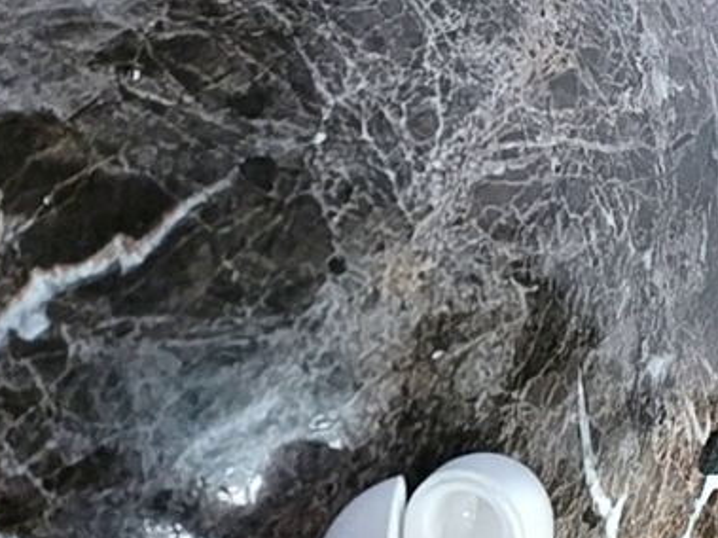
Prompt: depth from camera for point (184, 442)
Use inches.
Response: 3.7 in

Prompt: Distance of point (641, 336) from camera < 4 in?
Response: no

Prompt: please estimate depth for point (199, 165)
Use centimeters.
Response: 9.6 cm

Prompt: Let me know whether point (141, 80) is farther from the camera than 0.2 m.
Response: no

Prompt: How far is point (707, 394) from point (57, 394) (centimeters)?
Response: 19.2 cm

